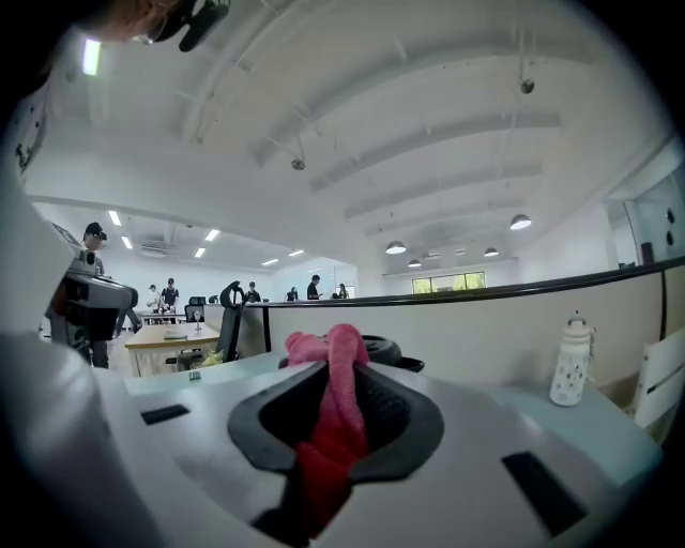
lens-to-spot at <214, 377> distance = 0.44 m.
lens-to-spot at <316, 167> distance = 2.87 m.
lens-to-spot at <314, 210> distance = 3.88 m.
